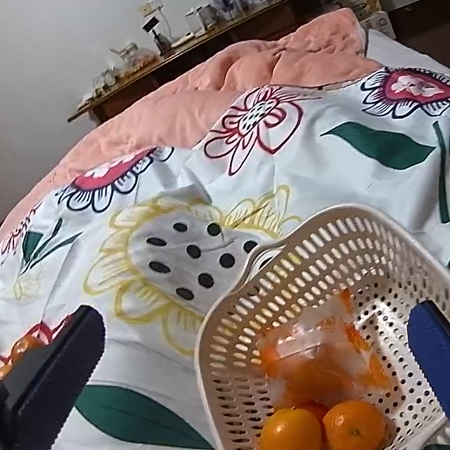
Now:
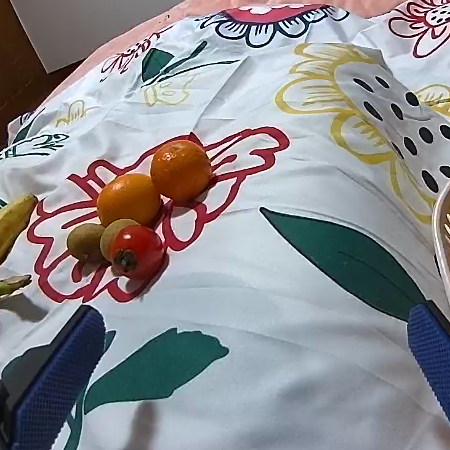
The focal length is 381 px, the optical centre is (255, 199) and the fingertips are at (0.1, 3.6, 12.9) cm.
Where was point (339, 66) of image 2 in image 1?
[135, 231]
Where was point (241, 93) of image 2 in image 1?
[71, 277]
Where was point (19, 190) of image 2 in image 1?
out of view
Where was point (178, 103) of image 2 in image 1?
[34, 294]
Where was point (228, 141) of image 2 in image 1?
[61, 324]
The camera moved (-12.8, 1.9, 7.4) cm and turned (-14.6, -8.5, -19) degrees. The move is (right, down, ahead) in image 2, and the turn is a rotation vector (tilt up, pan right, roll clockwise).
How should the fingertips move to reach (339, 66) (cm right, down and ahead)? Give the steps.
Same point in image 1: (135, 231)
Lens distortion: too large to triangulate
Depth by eye ≈ 30.8 cm
Right of the camera ≈ 7.2 cm
Down from the camera ≈ -11.5 cm
Offset = (right, down, depth) - fingertips = (7.2, -11.5, 30.8) - (0.1, 3.6, 12.9) = (7.1, -15.1, 17.9) cm
Between the fingers? no
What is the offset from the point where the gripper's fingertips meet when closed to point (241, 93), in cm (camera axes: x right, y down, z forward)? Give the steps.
Same point in image 1: (71, 277)
Lens distortion: too large to triangulate
Depth by eye ≈ 31.4 cm
Right of the camera ≈ -1.3 cm
Down from the camera ≈ -9.0 cm
Offset = (right, down, depth) - fingertips = (-1.3, -9.0, 31.4) - (0.1, 3.6, 12.9) = (-1.4, -12.6, 18.5) cm
Between the fingers? no
